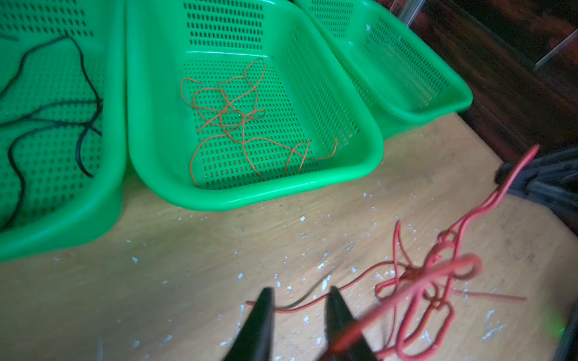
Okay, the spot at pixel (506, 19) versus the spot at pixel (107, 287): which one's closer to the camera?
Pretty sure it's the spot at pixel (107, 287).
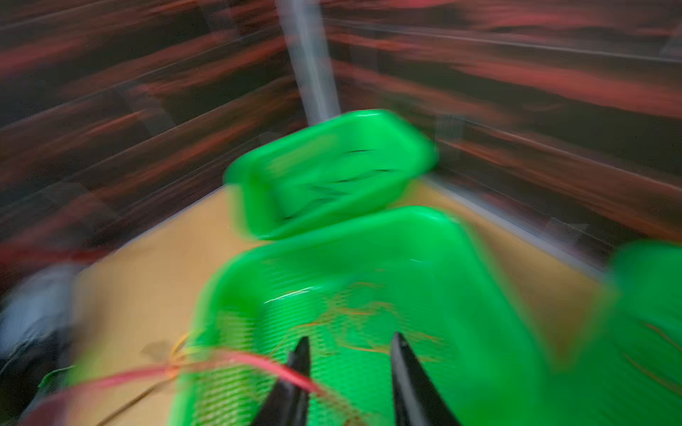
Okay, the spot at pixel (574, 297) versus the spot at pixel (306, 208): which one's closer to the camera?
Pretty sure it's the spot at pixel (574, 297).
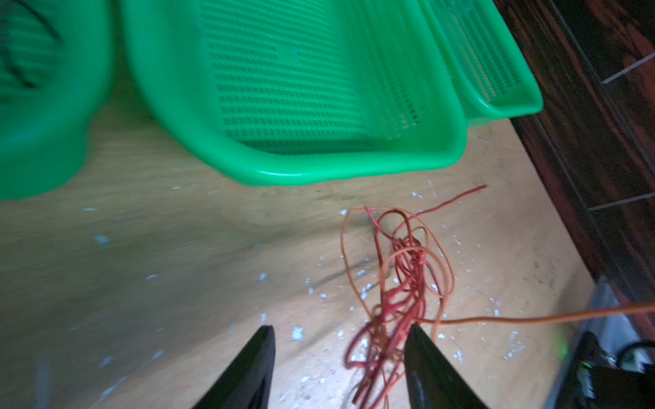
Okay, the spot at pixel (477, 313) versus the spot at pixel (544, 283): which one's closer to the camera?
Pretty sure it's the spot at pixel (477, 313).
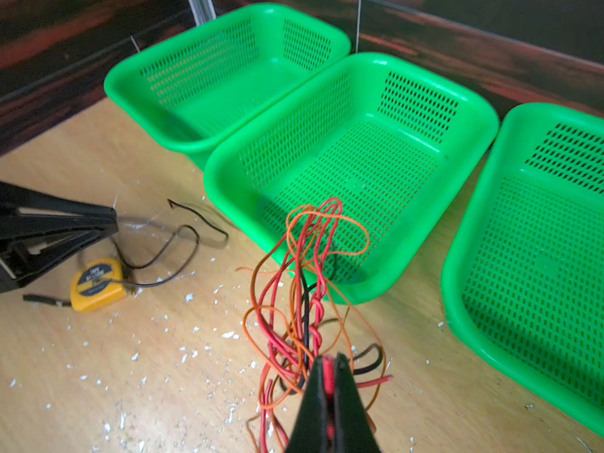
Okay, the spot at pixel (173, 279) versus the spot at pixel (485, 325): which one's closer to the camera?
Pretty sure it's the spot at pixel (485, 325).
